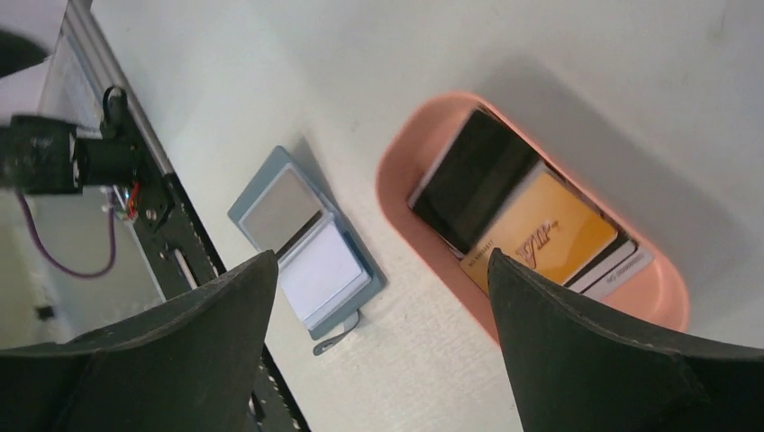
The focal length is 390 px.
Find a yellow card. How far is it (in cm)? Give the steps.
Location: (550, 231)
Edges: (500, 216), (569, 277)
Span in pixels = √((569 - 500)² + (277 - 216)²) = 92 px
True span ≈ 5.6 cm
Depth = focal length × true span / span in pixels = 390 × 5.6 / 92 = 23.7 cm
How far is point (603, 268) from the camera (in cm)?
22.6
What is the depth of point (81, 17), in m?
0.580
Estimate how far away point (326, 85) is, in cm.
33.8
